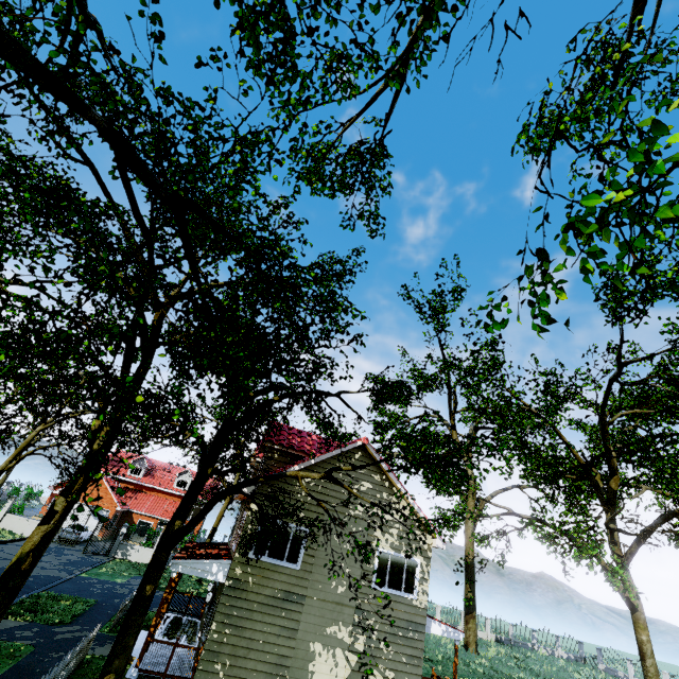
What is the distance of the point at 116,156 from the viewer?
5.30 m

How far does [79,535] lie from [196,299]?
34.0m

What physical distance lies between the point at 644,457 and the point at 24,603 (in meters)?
30.3

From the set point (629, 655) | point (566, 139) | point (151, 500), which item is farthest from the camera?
point (629, 655)

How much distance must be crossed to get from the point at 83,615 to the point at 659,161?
2418cm

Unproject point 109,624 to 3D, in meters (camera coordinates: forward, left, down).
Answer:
(15.29, 10.34, 12.83)

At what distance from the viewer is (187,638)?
48.0 ft

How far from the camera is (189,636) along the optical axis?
588 inches

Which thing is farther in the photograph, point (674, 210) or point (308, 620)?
point (308, 620)

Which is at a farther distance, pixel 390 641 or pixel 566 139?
pixel 390 641

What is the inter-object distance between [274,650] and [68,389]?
14604 millimetres

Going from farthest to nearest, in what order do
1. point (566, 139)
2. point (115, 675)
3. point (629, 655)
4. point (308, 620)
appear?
point (629, 655) > point (308, 620) > point (115, 675) > point (566, 139)

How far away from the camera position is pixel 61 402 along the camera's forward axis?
92.0ft

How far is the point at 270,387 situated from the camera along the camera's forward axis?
1260 cm

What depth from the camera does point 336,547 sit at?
13602mm

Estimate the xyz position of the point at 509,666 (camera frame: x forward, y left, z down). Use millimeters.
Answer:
(27453, -13769, 26467)

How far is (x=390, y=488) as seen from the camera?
1529 cm

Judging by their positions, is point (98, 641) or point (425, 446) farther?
point (98, 641)

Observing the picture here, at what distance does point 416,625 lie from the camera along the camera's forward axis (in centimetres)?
1328

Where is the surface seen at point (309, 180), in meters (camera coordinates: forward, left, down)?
(16.94, 1.51, -7.91)

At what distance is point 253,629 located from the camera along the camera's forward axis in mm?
11734

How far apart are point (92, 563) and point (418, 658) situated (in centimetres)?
2587

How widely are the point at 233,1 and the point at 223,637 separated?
61.0 feet
